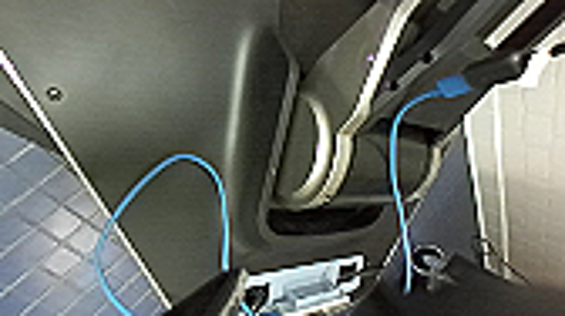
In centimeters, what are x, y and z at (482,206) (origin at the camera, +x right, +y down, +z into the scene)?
(101.7, 20.0, 149.4)

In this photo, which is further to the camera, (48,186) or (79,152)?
(48,186)

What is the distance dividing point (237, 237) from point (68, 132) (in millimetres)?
180

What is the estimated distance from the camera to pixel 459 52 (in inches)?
8.65

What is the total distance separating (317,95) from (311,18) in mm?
160

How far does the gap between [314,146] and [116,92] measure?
0.167 meters

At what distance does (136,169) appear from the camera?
255mm

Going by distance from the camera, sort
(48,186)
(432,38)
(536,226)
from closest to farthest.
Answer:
(432,38)
(48,186)
(536,226)

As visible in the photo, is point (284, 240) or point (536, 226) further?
point (536, 226)

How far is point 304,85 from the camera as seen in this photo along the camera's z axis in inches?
11.32

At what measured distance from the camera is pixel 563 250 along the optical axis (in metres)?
1.317

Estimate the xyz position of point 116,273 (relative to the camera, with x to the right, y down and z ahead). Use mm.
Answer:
(-329, 218, 609)

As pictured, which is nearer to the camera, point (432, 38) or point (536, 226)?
point (432, 38)

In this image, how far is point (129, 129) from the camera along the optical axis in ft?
0.811

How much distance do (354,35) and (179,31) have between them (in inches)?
5.84

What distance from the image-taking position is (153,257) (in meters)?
0.276

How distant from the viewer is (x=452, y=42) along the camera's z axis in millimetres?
210

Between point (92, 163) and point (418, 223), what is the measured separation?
126.9cm

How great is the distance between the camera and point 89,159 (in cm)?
23.3

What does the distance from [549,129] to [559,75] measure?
0.680ft

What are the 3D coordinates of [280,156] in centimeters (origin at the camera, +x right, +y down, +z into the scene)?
(0.2, -1.0, 30.0)

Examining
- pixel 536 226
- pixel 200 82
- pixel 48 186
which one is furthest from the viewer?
pixel 536 226

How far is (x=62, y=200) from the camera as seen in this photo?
51.1cm
